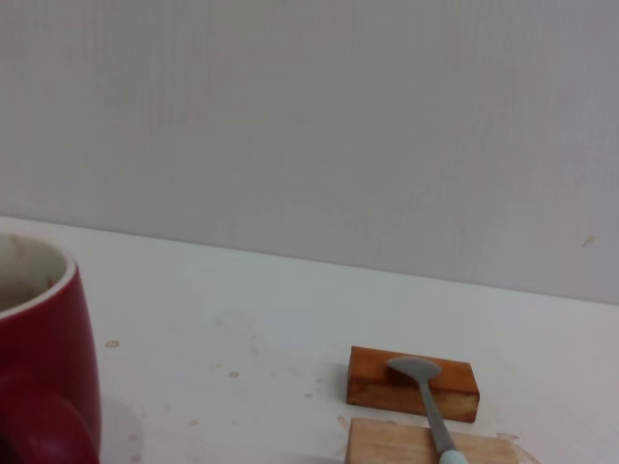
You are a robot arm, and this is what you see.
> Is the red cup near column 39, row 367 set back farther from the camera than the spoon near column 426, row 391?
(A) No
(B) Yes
(A) No
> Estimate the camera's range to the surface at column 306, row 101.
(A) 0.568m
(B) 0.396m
(B) 0.396m
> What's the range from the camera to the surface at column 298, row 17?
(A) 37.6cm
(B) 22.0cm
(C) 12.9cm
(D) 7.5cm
(A) 37.6cm
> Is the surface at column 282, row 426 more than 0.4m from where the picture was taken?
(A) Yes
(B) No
(B) No
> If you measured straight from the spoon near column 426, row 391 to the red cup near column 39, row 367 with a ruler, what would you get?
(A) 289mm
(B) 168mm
(B) 168mm
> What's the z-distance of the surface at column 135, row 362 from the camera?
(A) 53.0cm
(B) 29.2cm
(B) 29.2cm
